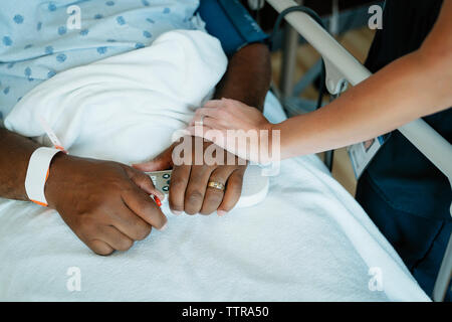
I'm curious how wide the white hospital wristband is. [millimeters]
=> About 24 millimeters
